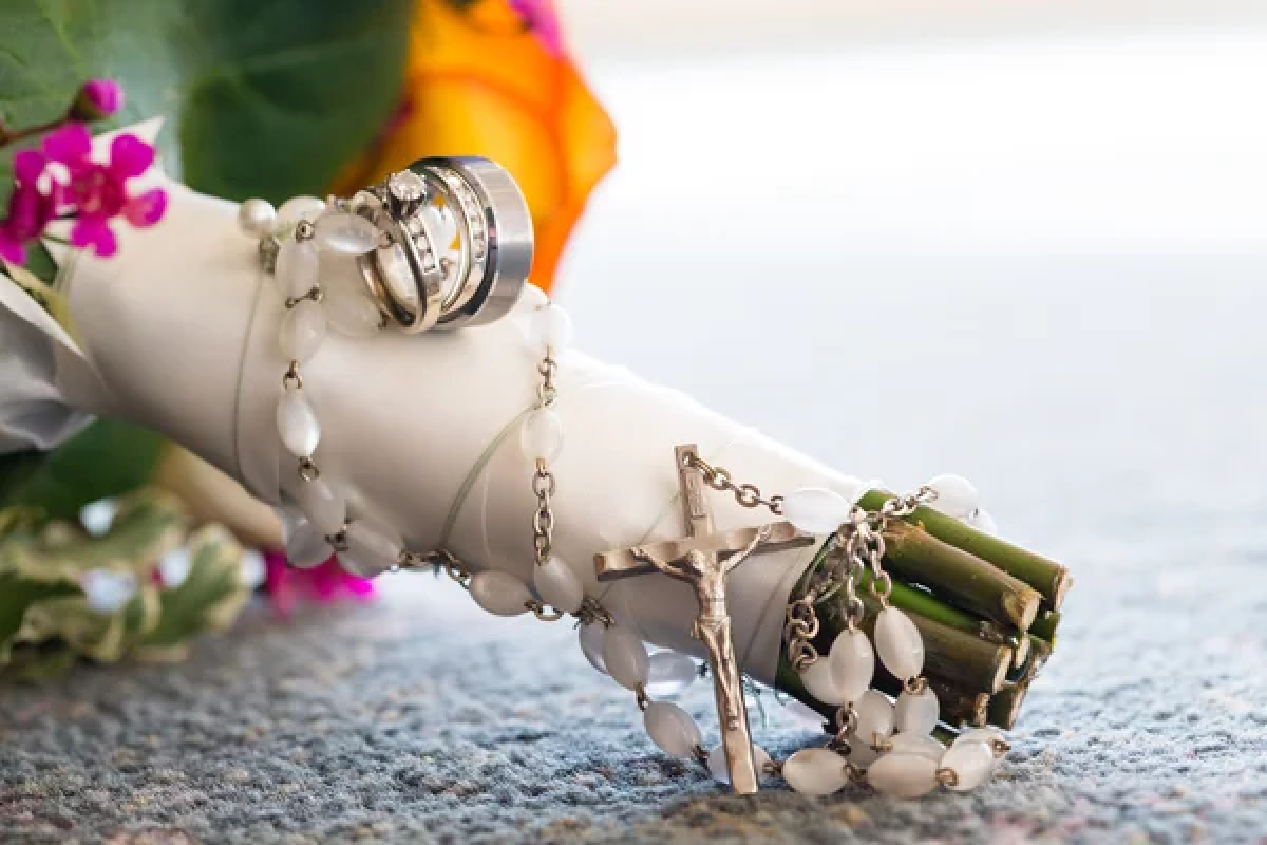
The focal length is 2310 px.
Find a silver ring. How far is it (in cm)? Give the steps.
Pixel: (446, 243)
Edges: (402, 328), (490, 161)
Size in pixels = √((490 - 402)² + (328 - 161)²) = 189 px
Actual size ≈ 2.2 cm
Depth = focal length · actual size / size in pixels = 2310 · 2.2 / 189 = 26.9 cm
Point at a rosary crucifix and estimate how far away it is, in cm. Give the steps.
Pixel: (712, 596)
Edges: (678, 448), (750, 791)
Size in pixels = √((750 - 678)² + (791 - 448)²) = 350 px
Actual size ≈ 3.9 cm
Depth = focal length · actual size / size in pixels = 2310 · 3.9 / 350 = 25.7 cm
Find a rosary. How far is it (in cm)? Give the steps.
Pixel: (480, 279)
Edges: (246, 203), (974, 786)
Size in pixels = √((974 - 246)² + (786 - 203)²) = 933 px
Actual size ≈ 10.8 cm
Depth = focal length · actual size / size in pixels = 2310 · 10.8 / 933 = 26.7 cm
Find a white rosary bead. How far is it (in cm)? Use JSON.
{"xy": [902, 776], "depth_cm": 24.9}
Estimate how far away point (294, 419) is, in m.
0.273
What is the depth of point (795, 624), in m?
0.263
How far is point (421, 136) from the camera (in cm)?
35.2
